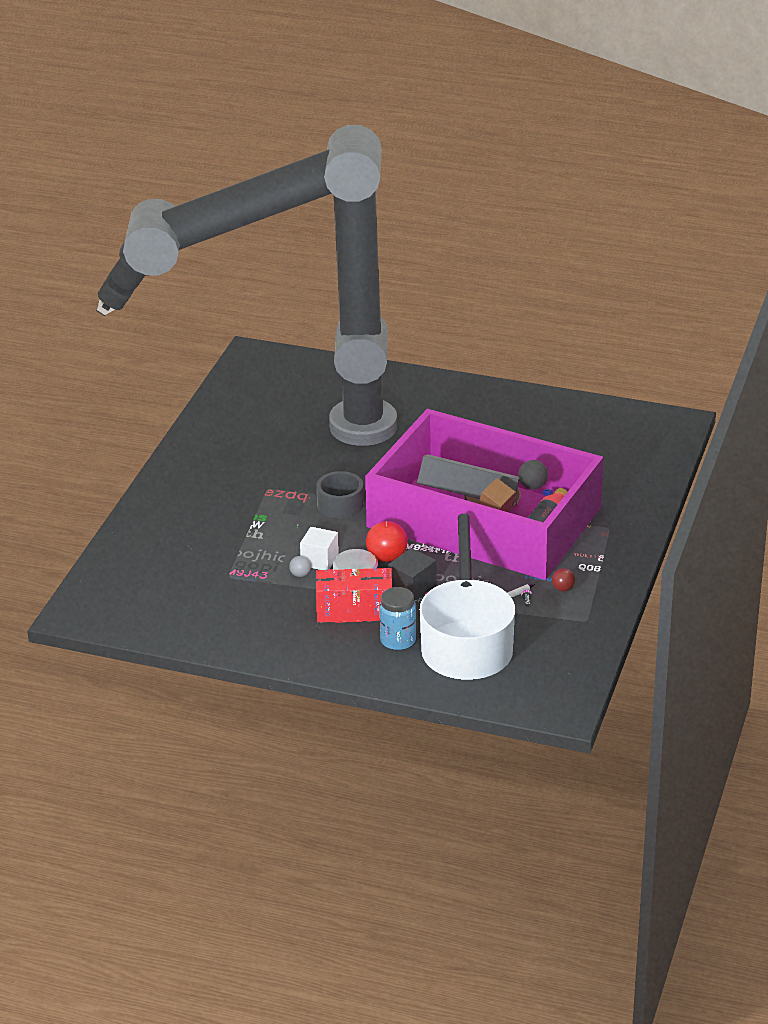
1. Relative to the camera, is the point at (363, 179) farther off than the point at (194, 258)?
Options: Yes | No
No
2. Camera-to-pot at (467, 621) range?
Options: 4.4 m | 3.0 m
4.4 m
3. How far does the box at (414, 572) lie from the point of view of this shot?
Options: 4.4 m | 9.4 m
4.4 m
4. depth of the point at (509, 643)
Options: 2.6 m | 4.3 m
4.3 m
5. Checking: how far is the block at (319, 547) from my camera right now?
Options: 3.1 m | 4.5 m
4.5 m
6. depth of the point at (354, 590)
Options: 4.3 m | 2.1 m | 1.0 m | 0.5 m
4.3 m
